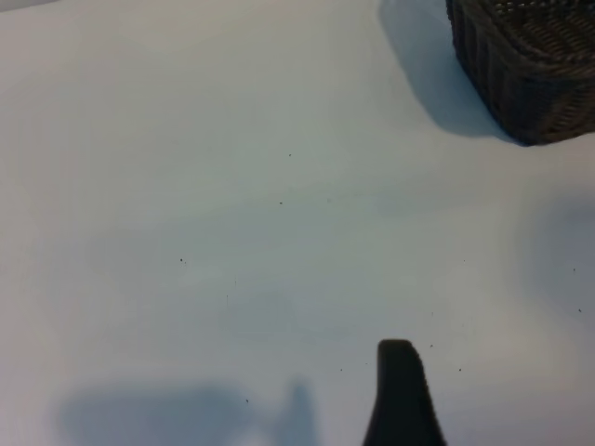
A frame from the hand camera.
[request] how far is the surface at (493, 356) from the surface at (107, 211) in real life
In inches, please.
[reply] 11.8
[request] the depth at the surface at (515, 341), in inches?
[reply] 12.5
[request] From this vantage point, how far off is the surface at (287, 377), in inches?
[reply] 12.3
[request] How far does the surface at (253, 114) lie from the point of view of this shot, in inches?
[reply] 16.5
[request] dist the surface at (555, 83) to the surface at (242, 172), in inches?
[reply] 9.2
